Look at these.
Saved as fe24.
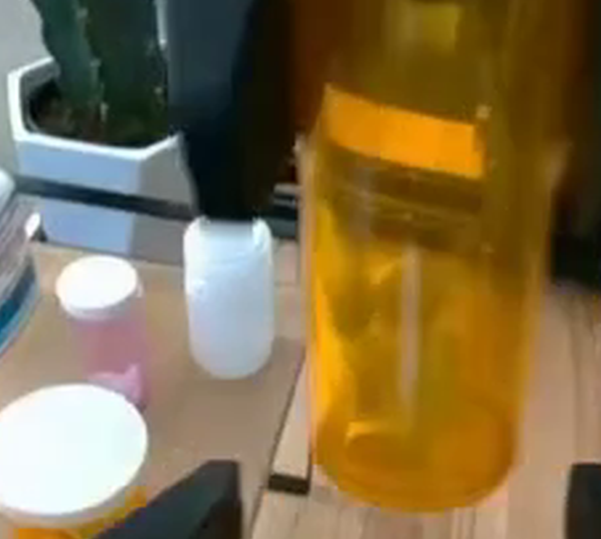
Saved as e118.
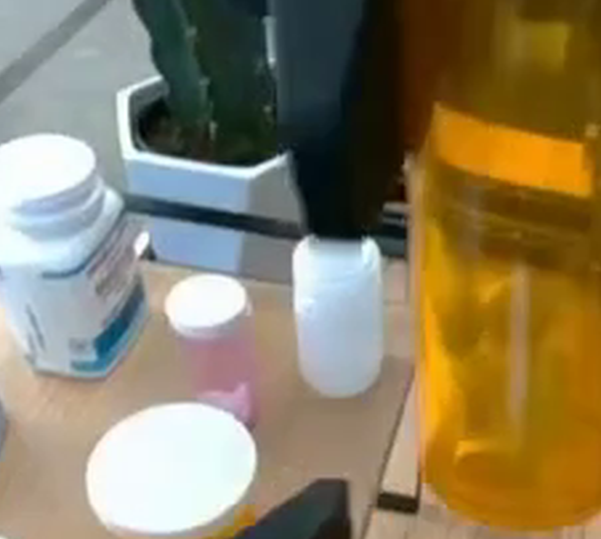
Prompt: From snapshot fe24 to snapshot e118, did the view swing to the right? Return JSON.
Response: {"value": "no"}

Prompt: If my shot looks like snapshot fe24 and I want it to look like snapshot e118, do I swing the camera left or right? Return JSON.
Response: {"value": "left"}

